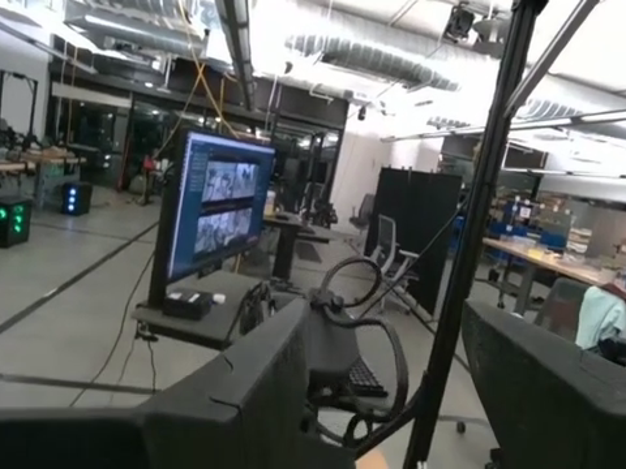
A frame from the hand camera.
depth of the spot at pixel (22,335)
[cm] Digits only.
307.1
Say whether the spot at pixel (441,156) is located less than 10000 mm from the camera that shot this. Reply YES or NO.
YES.
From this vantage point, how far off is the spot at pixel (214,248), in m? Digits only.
1.453
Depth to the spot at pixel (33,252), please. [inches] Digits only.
191.9
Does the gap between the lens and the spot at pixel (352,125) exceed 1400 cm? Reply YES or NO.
NO.
